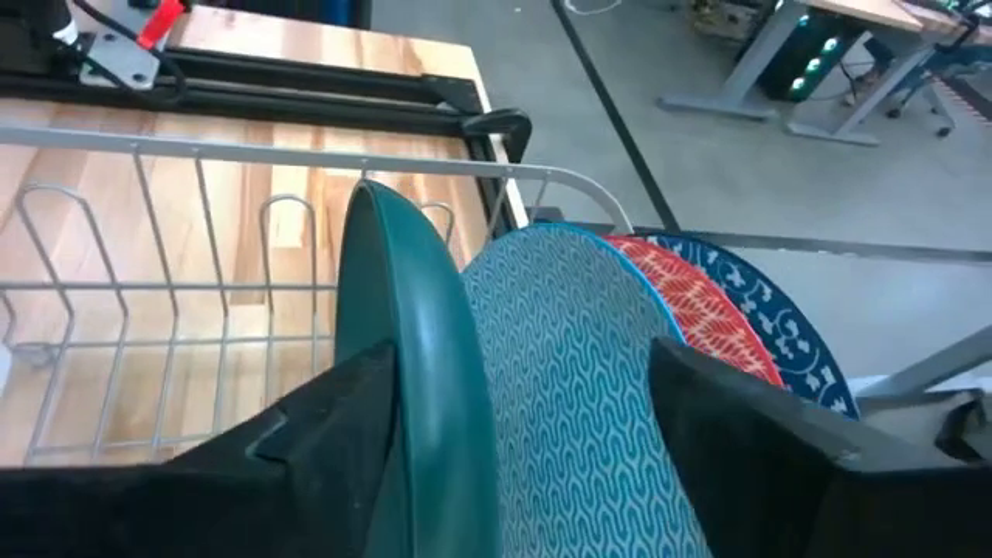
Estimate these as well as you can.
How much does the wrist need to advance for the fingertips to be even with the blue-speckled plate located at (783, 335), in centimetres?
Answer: 6.7cm
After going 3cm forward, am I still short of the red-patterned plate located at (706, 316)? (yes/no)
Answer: yes
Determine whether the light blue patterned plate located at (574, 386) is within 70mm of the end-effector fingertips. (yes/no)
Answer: no
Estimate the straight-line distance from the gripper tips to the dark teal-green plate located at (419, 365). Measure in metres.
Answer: 0.027m
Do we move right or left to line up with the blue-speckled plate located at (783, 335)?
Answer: right
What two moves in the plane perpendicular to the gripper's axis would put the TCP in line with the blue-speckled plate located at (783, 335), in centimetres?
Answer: 9.4cm right and 2.8cm down
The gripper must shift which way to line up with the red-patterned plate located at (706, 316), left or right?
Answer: right
